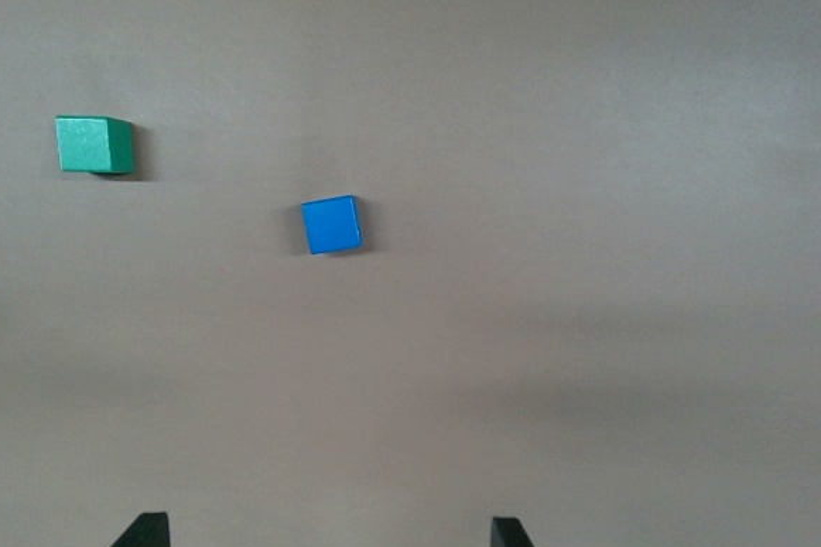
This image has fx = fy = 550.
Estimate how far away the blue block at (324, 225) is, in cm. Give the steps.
True size ~ 5.1 cm
Edge pixels: (305, 229), (358, 220)
Size in the image = sqrt((358 - 305)**2 + (229 - 220)**2) = 54 px
Distance = focal length * true size / size in the image = 550 * 5.1 / 54 = 51.9 cm
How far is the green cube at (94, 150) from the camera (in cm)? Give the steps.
True size ~ 4.9 cm
Edge pixels: (94, 116), (94, 171)
Size in the image = 171 - 116 = 55 px
Distance = focal length * true size / size in the image = 550 * 4.9 / 55 = 49.0 cm
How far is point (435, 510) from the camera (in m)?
0.653
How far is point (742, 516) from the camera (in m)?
0.652
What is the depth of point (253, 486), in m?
0.646
